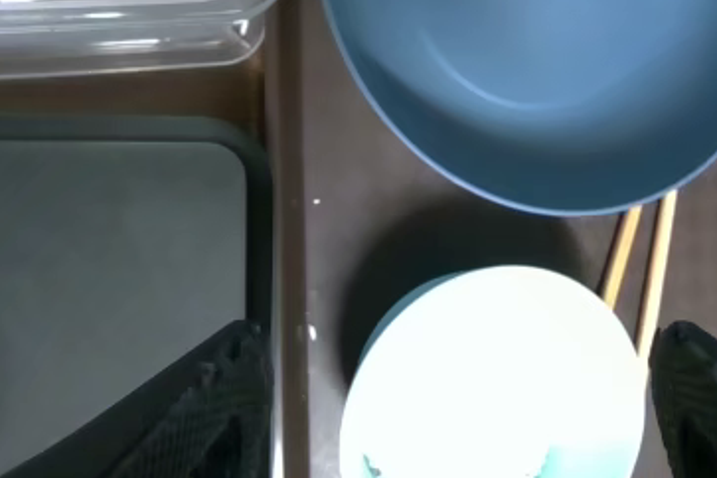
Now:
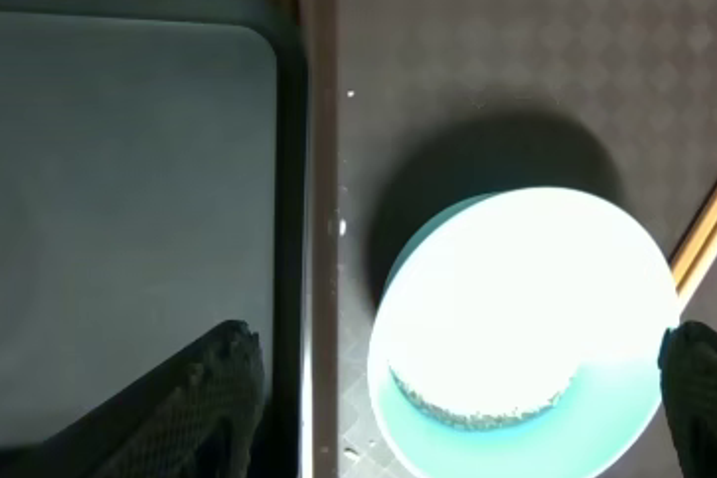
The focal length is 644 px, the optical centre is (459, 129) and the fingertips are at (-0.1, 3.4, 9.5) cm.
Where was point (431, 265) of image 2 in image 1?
[401, 345]
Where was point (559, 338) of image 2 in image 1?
[531, 419]
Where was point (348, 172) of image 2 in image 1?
[316, 276]
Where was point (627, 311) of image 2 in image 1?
[593, 390]
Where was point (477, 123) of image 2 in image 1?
[437, 219]
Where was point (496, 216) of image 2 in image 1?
[463, 294]
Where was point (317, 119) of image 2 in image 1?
[283, 227]
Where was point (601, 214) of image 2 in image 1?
[565, 291]
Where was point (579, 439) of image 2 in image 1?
out of view
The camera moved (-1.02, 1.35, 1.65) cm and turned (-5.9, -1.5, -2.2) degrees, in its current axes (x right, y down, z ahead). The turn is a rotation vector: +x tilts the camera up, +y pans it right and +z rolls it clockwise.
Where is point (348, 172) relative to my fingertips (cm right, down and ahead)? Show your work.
In image 1: (316, 276)
Lens distortion: small
Without the rotation = (316, 276) rotated by (5.9, 1.5, 2.2) degrees = (332, 202)
Disparity in y = 202 - 172 = 30 px
Pixels from centre = 202 - 129 = 73 px
Depth = (focal length * move down - pixels from centre * move ahead) / disparity = (644 * 1.35 - 73 * 1.65) / 30 = (869.4 - 120.45) / 30 = 748.95 / 30 = 25.0 cm
Right of the camera = (x - centre x) * depth / focal length = (348 - 459) * 25.0 / 644 = -4.3 cm
Down from the camera = (y - centre y) * depth / focal length = (172 - 129) * 25.0 / 644 = 1.7 cm
From the fingertips = (right, down, depth) - fingertips = (-4.3, 1.7, 25.0) - (-0.1, 3.4, 9.5) = (-4.2, -1.7, 15.5) cm
Between the fingers? no
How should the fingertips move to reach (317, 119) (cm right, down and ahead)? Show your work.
In image 1: (283, 227)
Lens distortion: small
Without the rotation = (283, 227) rotated by (5.9, 1.5, 2.2) degrees = (300, 153)
Disparity in y = 153 - 119 = 34 px
Pixels from centre = 153 - 129 = 24 px
Depth = (focal length * move down - pixels from centre * move ahead) / disparity = (644 * 1.35 - 24 * 1.65) / 34 = (869.4 - 39.6) / 34 = 829.8 / 34 = 24.4 cm
Right of the camera = (x - centre x) * depth / focal length = (317 - 459) * 24.4 / 644 = -5.4 cm
Down from the camera = (y - centre y) * depth / focal length = (119 - 129) * 24.4 / 644 = -0.4 cm
From the fingertips = (right, down, depth) - fingertips = (-5.4, -0.4, 24.4) - (-0.1, 3.4, 9.5) = (-5.3, -3.8, 14.9) cm
Between the fingers? no
